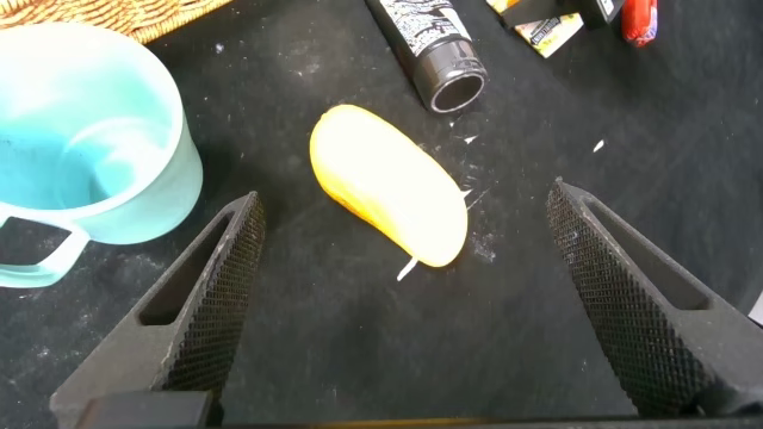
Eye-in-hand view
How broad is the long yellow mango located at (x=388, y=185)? About 5.6 cm
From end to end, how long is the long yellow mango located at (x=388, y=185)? About 11.5 cm
